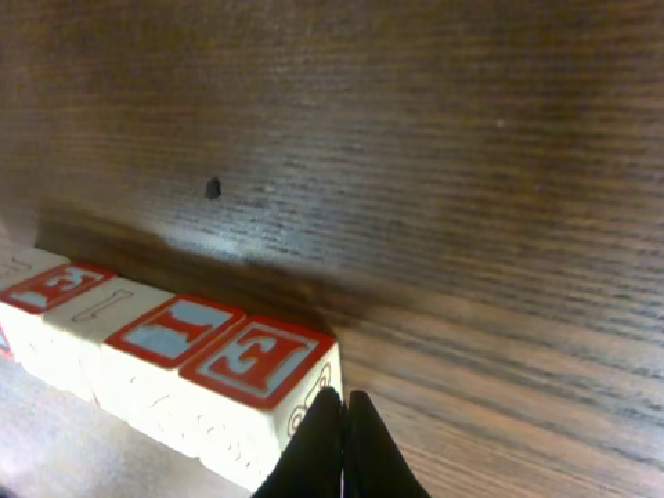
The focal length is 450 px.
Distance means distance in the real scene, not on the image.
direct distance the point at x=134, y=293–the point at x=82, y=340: 2 centimeters.
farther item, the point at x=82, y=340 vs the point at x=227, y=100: The point at x=82, y=340.
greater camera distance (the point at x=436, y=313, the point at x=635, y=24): The point at x=436, y=313.
